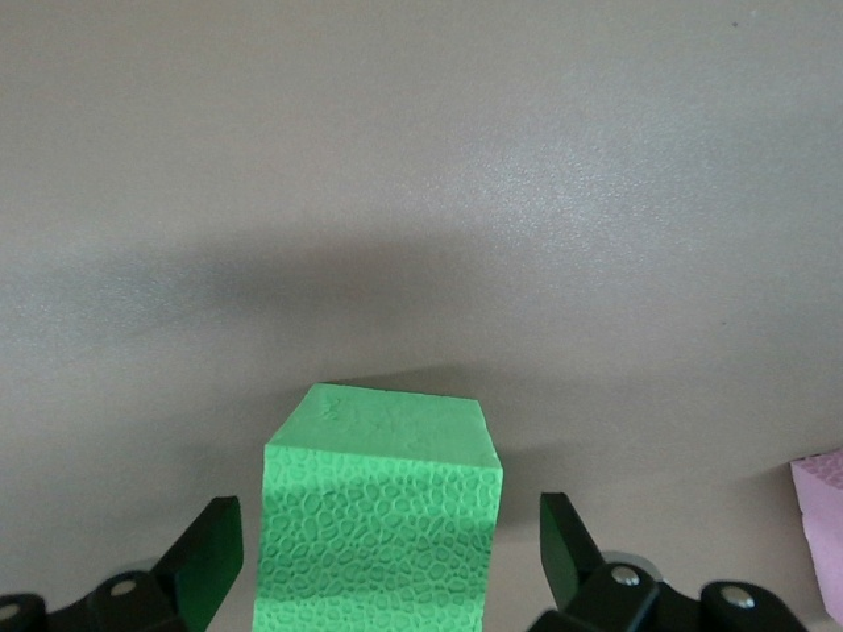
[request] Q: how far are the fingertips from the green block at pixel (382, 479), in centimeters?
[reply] 4.1 centimeters
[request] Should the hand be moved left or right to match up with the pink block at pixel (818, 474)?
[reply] right
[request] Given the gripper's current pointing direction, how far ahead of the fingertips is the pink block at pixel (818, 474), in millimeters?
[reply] 9 millimeters
